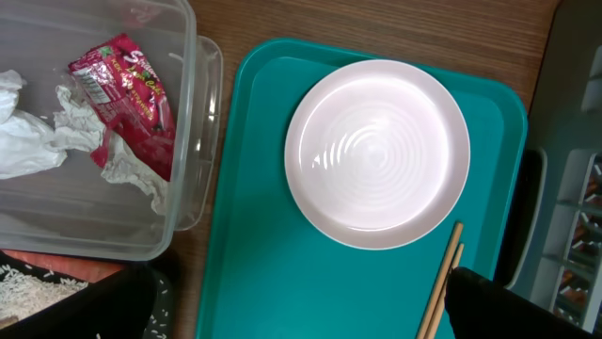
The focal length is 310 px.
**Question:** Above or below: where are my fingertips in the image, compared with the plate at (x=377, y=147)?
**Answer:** In the image, the fingertips are below the plate at (x=377, y=147).

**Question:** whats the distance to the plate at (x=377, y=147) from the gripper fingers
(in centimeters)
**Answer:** About 24.1cm straight-line.

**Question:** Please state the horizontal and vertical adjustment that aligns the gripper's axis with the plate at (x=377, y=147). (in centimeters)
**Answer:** Go 7.8cm right and 4.5cm down.

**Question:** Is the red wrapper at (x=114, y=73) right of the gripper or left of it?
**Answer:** left

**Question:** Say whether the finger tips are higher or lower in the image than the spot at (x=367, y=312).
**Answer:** The finger tips are higher in the image.

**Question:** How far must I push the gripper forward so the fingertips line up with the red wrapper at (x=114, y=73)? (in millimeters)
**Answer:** Roughly 209mm ahead of the tips.

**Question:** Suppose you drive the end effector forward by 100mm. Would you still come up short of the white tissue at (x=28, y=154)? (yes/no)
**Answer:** Yes.

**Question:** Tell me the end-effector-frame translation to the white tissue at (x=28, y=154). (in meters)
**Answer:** Shift 0.250m left, 0.037m down and 0.183m forward.

